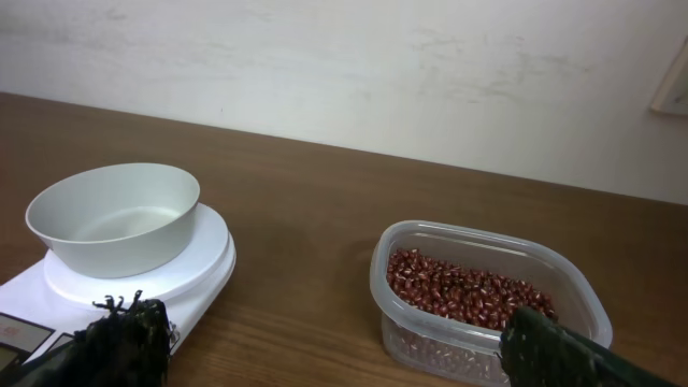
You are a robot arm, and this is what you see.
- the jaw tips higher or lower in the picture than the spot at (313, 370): higher
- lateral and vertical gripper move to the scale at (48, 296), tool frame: 9 in left and 4 in down
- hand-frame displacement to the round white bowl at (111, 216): 9 in left, 3 in down and 8 in forward
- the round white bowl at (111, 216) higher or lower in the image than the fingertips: higher
